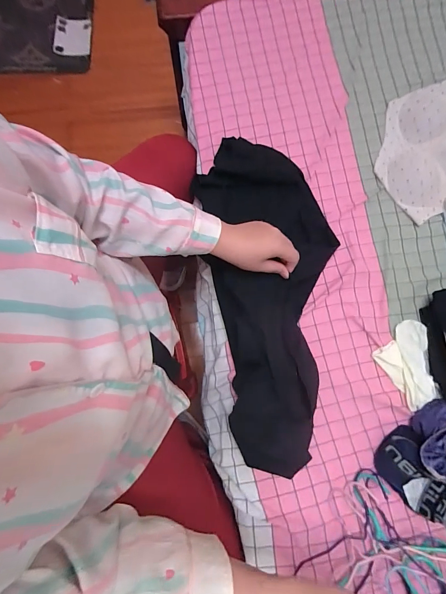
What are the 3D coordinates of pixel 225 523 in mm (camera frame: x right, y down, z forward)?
(5, 405, 588)

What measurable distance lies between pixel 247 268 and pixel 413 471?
446 millimetres

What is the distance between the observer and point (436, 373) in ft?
2.045

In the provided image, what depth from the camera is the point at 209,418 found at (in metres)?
0.653

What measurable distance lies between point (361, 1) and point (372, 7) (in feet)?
0.099

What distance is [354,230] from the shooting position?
65.6 cm

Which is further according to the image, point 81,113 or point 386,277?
point 81,113

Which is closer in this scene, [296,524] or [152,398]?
[152,398]

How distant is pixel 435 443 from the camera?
0.566 meters

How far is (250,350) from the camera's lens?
1.922 feet

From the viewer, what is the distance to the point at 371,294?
25.34 inches

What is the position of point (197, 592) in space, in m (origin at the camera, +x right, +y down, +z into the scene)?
(-0.026, 0.299, 0.336)

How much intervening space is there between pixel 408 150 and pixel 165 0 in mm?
688

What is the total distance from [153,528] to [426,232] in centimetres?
70.7

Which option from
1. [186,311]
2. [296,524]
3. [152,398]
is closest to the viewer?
[152,398]

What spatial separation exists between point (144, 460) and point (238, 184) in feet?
1.683

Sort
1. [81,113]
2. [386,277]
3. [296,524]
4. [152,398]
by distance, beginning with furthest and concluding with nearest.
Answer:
[81,113] → [386,277] → [296,524] → [152,398]

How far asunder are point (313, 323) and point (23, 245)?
51.9 cm

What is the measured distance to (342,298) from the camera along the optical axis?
2.092 feet

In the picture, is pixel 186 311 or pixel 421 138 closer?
pixel 421 138

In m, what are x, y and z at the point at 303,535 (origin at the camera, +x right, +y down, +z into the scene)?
(0.138, 0.409, 0.565)

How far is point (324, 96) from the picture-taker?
0.696 metres

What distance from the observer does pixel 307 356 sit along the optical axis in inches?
21.88
